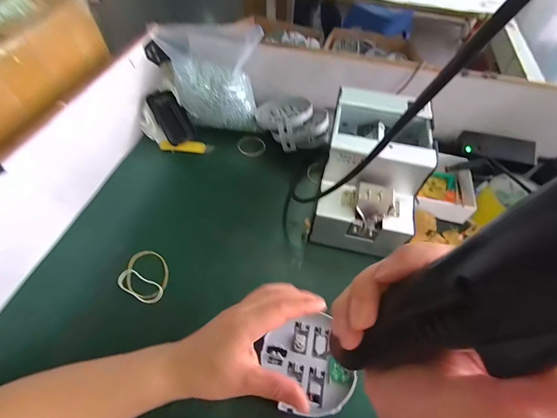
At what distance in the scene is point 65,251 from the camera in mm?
408

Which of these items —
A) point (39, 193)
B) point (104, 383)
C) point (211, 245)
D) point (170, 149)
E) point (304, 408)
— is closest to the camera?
point (304, 408)

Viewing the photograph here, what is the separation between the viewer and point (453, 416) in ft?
0.375

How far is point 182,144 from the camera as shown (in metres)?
0.513

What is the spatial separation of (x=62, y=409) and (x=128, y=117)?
42.1cm

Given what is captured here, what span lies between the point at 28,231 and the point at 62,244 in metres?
0.053

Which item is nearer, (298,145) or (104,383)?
(104,383)

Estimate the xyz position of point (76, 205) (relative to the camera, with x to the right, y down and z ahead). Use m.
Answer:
(-0.304, -0.005, 0.428)

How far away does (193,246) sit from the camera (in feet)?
1.548

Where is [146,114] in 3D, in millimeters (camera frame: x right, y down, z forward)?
(-243, -174, 525)

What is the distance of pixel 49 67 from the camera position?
1.466ft

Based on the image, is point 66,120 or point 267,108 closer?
point 66,120

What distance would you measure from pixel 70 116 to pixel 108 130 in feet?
0.255

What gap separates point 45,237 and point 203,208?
22.0 centimetres

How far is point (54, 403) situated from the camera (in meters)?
0.257

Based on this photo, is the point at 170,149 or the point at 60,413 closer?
the point at 60,413

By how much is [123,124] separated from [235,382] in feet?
1.459

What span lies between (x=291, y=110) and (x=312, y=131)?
8.1 cm

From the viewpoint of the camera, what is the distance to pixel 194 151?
1.724 feet

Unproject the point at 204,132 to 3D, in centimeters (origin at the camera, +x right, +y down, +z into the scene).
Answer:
(-14.2, -14.6, 54.3)

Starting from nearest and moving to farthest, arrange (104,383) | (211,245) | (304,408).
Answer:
(304,408)
(104,383)
(211,245)

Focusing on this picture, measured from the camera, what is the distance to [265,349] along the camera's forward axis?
1.067 ft

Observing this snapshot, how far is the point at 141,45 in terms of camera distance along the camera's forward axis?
494 millimetres
